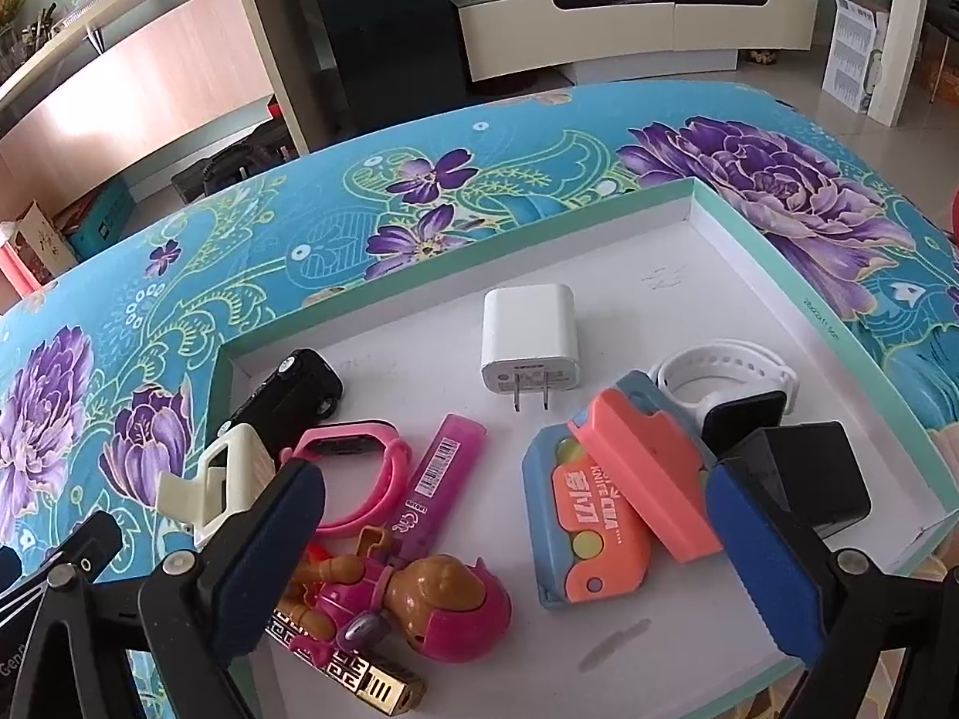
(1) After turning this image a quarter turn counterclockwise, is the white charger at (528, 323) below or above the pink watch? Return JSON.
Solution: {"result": "above"}
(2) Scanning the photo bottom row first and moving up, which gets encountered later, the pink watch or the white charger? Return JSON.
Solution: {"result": "the white charger"}
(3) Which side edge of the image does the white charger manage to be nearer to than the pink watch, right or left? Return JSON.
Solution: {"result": "right"}
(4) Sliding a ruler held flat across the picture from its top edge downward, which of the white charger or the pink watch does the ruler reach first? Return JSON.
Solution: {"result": "the white charger"}
